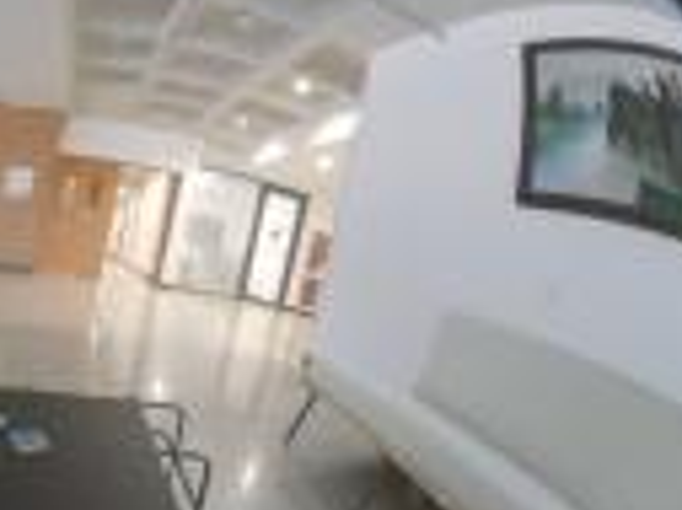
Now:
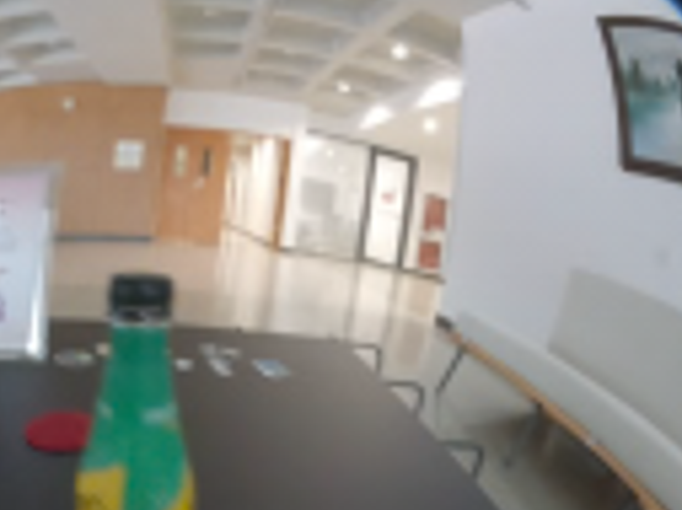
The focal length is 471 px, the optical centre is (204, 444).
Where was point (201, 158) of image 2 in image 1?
[90, 189]
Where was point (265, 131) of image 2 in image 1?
[158, 164]
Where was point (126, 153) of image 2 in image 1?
[17, 180]
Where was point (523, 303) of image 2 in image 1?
[394, 345]
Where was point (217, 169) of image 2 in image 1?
[105, 201]
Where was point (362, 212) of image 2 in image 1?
[247, 249]
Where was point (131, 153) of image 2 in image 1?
[22, 180]
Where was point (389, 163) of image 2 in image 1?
[279, 201]
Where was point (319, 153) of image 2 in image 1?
[210, 188]
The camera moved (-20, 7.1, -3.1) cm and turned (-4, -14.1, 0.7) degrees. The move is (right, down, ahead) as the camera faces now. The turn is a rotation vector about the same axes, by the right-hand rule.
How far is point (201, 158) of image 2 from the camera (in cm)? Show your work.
Match in image 1: (90, 189)
Lens distortion: too large to triangulate
Estimated depth ~ 619.1 cm
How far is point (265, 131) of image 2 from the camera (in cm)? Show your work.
Match in image 1: (158, 164)
Lens distortion: too large to triangulate
Estimated depth ~ 597.3 cm
